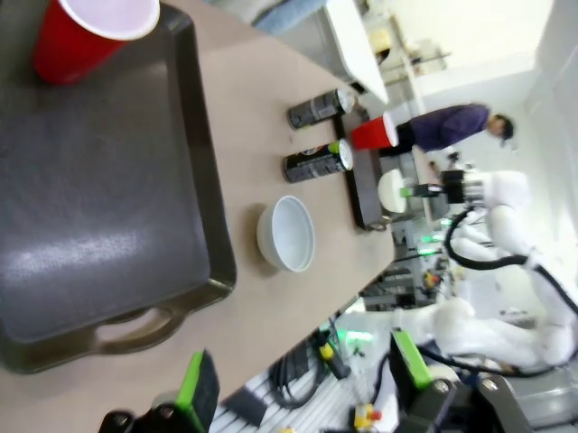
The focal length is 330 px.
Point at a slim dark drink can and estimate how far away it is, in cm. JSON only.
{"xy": [331, 158], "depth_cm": 51.4}
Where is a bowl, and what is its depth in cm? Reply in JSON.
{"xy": [285, 236], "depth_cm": 51.7}
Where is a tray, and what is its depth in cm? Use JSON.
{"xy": [115, 234], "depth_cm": 28.3}
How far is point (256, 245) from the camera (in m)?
0.476
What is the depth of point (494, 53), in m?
3.043
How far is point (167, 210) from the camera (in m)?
0.343
